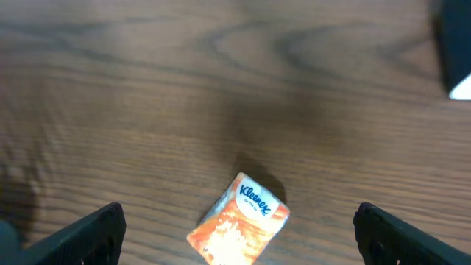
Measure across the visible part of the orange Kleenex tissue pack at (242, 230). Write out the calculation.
True size ≈ 5.1 cm
Edge pixels: (213, 206), (263, 247)
Size in pixels = √((263 - 213)² + (247 - 206)²) = 65 px
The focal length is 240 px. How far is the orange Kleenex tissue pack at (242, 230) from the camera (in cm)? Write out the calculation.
Distance from the camera = focal length · true size / size in pixels = 240 · 5.1 / 65 = 18.8 cm
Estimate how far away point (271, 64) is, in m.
0.260
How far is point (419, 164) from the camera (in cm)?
21.7
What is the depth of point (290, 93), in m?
0.249
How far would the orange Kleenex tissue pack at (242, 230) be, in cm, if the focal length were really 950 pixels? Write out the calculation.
Distance from the camera = focal length · true size / size in pixels = 950 · 5.1 / 65 = 74.5 cm
